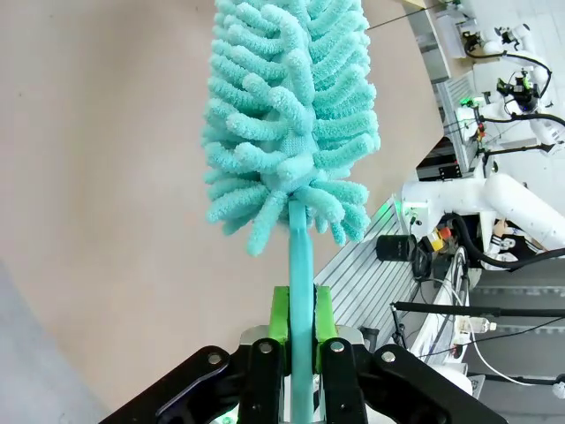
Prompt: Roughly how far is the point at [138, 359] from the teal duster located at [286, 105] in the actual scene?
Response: 31.5 cm

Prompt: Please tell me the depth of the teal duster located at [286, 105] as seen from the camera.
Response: 10.6 cm

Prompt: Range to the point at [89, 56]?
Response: 26.6 cm

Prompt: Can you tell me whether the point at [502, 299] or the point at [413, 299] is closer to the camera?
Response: the point at [413, 299]

